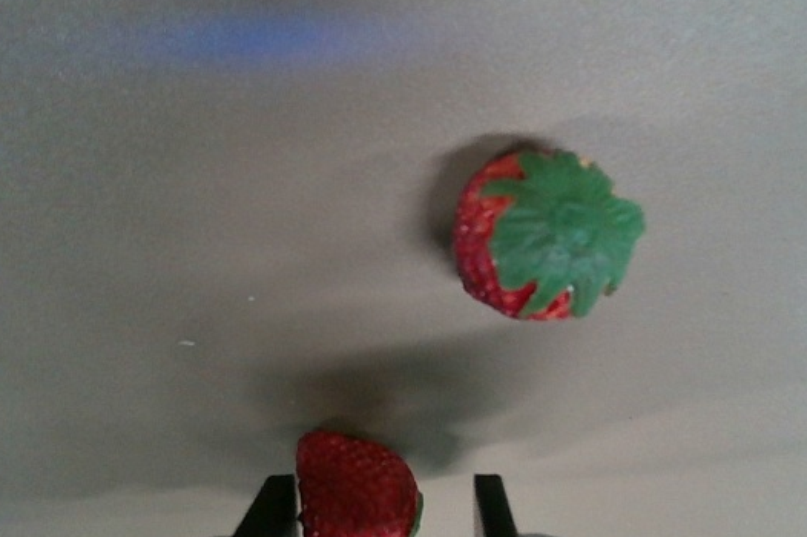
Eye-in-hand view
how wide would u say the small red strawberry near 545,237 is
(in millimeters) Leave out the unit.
30
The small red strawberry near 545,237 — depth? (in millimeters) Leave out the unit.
94
